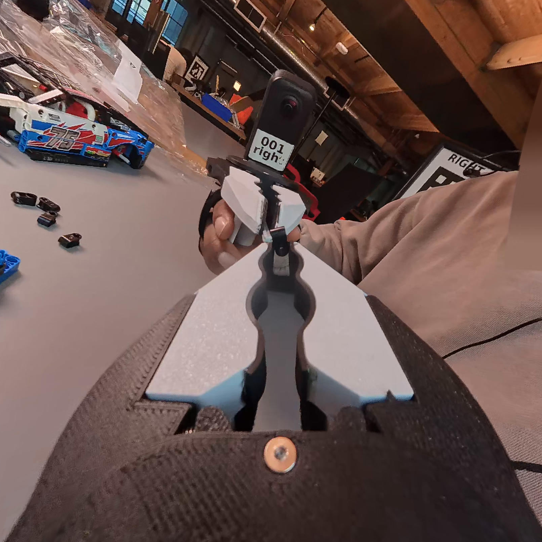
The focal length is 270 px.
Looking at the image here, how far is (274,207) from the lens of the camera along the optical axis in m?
0.17

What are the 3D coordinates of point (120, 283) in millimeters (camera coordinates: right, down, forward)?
(-123, 10, 229)

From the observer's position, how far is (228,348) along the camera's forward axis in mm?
76

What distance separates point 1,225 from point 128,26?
4375mm

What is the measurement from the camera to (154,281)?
0.26 metres

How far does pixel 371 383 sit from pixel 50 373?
16.6cm

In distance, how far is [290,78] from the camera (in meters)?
0.23

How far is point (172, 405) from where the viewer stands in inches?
2.50

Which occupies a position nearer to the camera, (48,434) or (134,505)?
(134,505)

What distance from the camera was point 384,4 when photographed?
123.03 inches

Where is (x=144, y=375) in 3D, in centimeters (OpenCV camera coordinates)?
(-3.2, 2.6, 7.0)

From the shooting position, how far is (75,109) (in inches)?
13.36

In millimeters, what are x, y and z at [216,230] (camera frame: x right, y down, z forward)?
(-37, -28, 188)

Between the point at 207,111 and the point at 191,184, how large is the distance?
232.0 centimetres

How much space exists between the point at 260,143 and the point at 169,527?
27.8 cm

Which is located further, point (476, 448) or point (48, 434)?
point (48, 434)

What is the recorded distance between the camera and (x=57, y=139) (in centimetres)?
31.2

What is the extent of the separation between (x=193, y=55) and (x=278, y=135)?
4037mm

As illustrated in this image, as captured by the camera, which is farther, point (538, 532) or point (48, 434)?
point (48, 434)

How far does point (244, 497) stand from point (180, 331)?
0.156 ft

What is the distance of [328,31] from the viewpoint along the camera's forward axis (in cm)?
483.9
